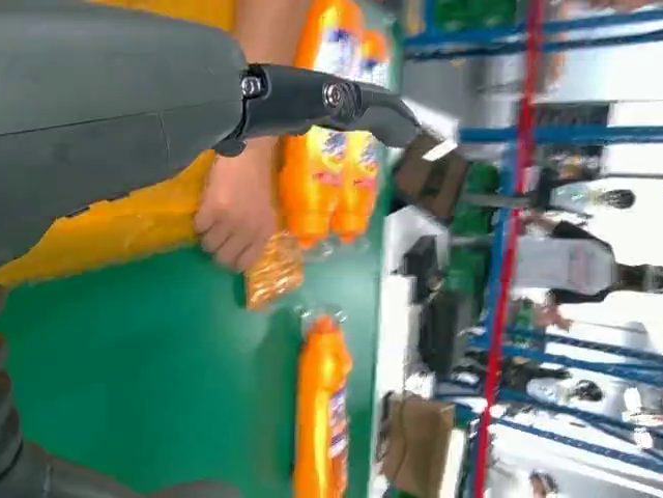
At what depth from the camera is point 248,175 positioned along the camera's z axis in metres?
0.394

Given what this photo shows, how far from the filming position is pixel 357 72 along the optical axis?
1.699 feet

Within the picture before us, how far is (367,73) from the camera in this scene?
21.24 inches

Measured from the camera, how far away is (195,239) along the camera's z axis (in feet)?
1.353

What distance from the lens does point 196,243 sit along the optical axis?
1.369 feet

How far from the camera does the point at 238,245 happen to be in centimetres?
40.4

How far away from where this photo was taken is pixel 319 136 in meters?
0.461

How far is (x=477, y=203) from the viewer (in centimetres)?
225.8
